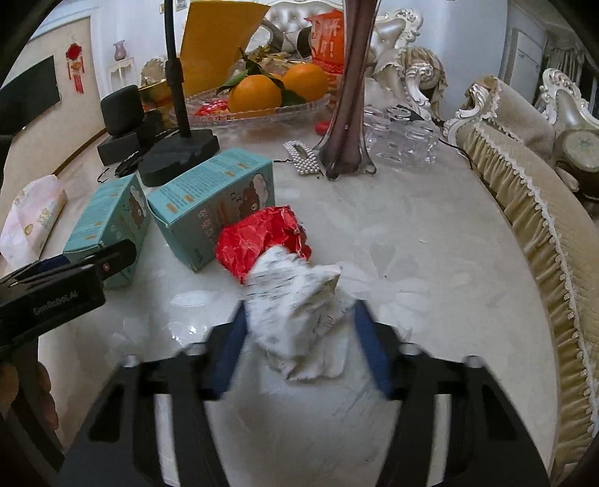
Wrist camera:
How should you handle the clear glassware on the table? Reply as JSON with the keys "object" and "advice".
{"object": "clear glassware", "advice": "Grip it gently, move slowly and avoid knocking it, as it may break."}
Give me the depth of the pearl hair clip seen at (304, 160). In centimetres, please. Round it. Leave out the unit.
24
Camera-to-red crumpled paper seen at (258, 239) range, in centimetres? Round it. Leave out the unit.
13
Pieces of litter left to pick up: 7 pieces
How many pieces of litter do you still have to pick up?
7 pieces
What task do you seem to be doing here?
I seem to be picking up crumpled paper to clear the table.
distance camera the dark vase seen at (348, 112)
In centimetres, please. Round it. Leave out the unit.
20
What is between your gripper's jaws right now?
A crumpled piece of white paper
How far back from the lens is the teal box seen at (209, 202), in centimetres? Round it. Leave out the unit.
14
